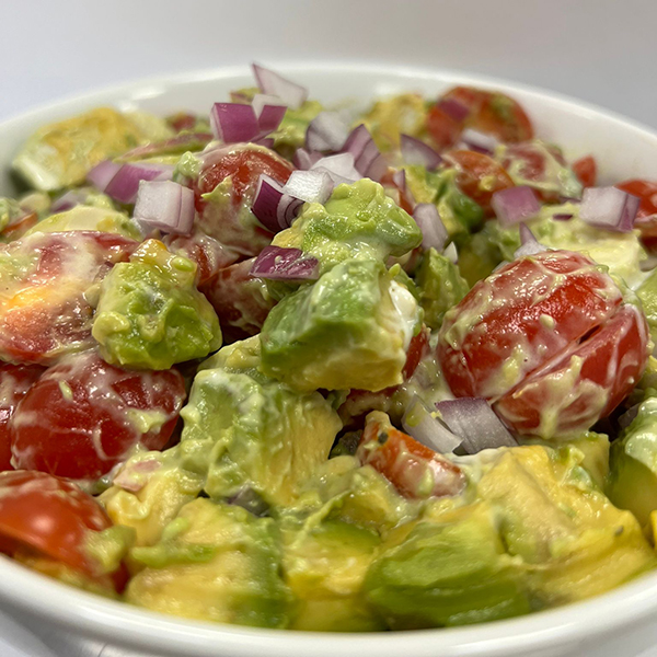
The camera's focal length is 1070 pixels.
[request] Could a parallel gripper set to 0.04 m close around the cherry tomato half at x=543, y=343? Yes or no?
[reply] yes
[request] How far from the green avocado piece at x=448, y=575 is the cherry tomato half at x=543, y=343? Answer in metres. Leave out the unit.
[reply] 0.04
